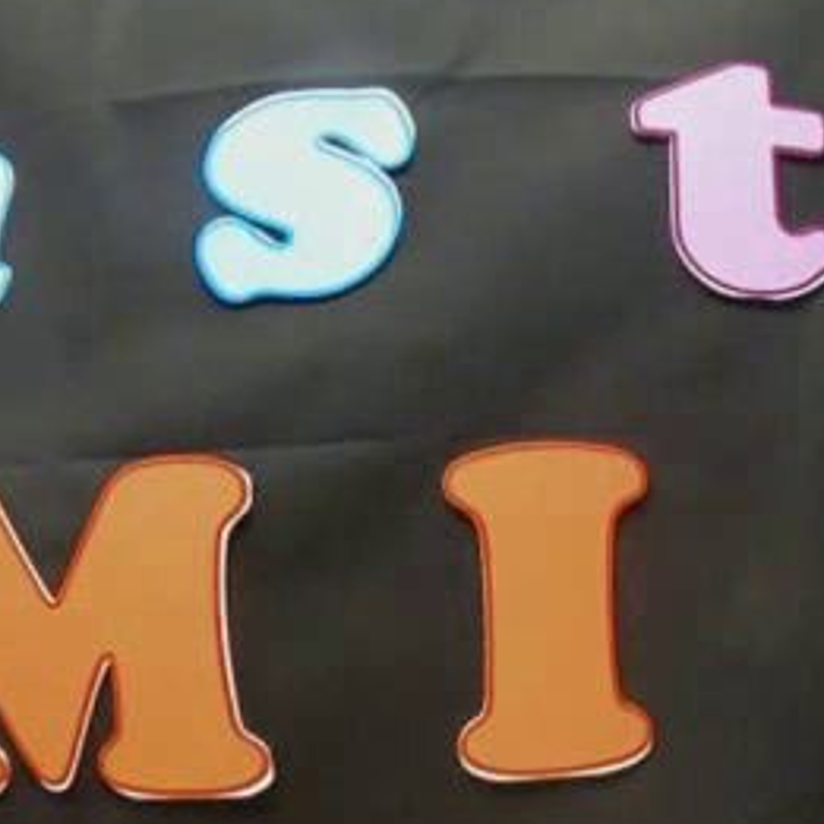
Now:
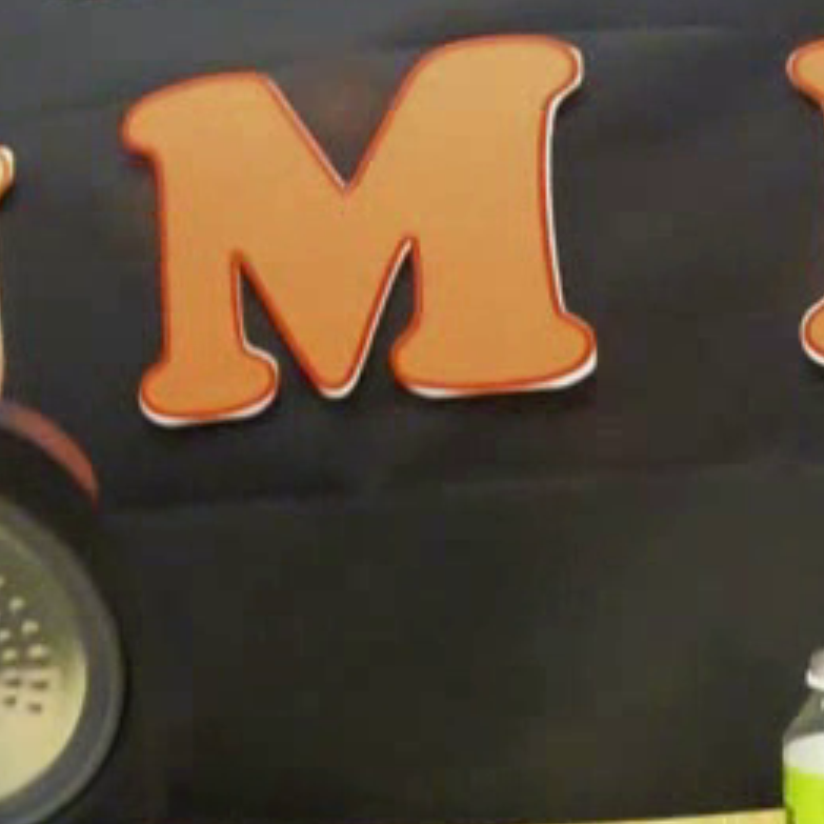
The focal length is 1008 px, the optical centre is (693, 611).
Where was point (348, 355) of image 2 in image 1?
[63, 755]
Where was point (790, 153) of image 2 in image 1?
[449, 565]
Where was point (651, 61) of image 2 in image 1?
[316, 477]
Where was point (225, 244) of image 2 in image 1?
out of view
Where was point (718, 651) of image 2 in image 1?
out of view
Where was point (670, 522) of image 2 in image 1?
out of view
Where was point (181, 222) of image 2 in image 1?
out of view
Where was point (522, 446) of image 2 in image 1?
out of view
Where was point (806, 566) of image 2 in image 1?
out of view
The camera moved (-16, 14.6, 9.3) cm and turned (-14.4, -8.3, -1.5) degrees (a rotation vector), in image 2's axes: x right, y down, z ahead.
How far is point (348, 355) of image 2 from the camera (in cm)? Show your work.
In image 1: (63, 755)
Lens distortion: too large to triangulate
Depth by eye ≈ 70.7 cm
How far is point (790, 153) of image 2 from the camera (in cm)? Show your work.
In image 1: (449, 565)
Lens distortion: too large to triangulate
Depth by eye ≈ 69.9 cm
